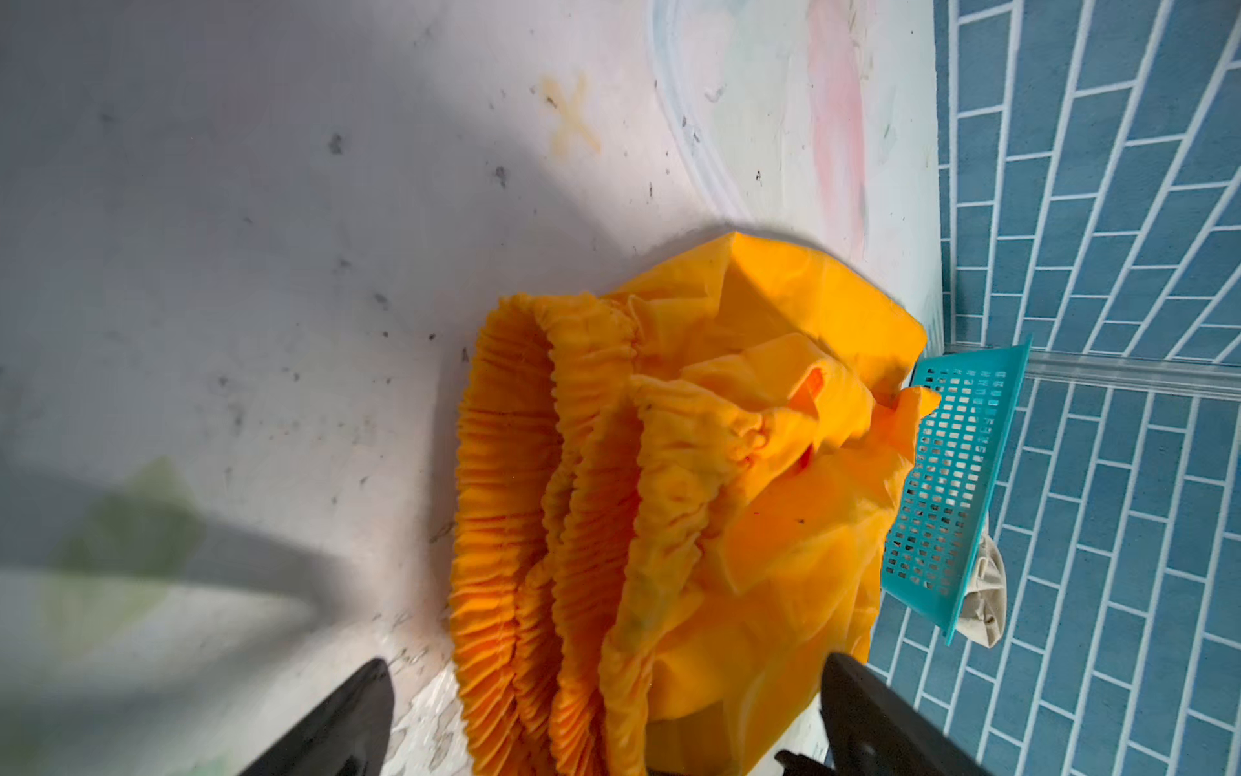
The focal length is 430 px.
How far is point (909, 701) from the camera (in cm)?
72.5
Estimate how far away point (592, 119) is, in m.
0.128
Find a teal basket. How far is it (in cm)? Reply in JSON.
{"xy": [963, 434], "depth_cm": 53.5}
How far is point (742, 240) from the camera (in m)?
0.185
